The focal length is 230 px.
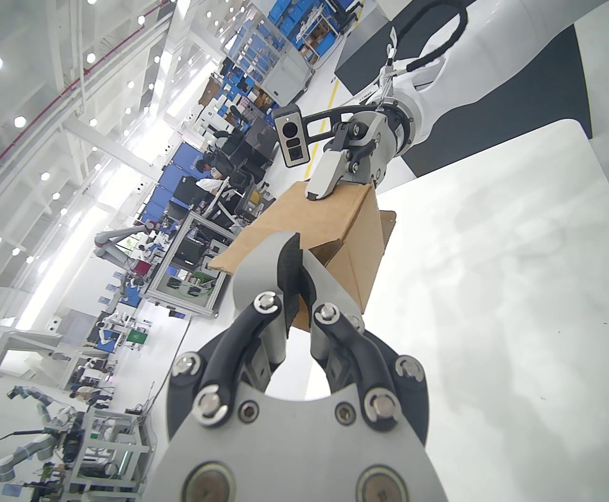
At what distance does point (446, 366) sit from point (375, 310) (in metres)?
0.187

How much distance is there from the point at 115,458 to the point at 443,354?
14.000 feet

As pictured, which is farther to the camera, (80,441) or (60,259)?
(60,259)

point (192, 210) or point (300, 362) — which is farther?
point (192, 210)

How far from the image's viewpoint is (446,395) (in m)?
0.366

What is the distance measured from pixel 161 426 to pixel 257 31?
7.406 metres

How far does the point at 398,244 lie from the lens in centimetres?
57.7

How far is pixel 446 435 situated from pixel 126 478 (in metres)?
4.249

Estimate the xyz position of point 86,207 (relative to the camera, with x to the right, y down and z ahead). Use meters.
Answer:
(-6.750, -1.491, 6.932)

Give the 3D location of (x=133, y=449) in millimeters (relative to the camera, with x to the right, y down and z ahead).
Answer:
(-2084, 2500, 2664)

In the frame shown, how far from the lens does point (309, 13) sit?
5047 millimetres

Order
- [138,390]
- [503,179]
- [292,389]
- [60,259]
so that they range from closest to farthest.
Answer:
[503,179] → [292,389] → [138,390] → [60,259]

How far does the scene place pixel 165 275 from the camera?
9.331 ft

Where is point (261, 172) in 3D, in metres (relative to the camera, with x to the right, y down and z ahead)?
(-0.685, -1.587, 4.400)

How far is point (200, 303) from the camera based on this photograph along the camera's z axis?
292.4 cm

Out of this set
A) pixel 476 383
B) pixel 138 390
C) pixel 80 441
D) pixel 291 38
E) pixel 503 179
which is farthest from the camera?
pixel 291 38

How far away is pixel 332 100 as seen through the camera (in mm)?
3427

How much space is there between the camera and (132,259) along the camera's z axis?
2927mm

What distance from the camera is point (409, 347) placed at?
0.449m

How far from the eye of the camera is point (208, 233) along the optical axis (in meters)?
3.369

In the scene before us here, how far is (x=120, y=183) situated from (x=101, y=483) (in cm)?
796.8

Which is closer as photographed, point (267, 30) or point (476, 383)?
point (476, 383)

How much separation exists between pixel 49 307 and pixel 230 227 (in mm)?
7365
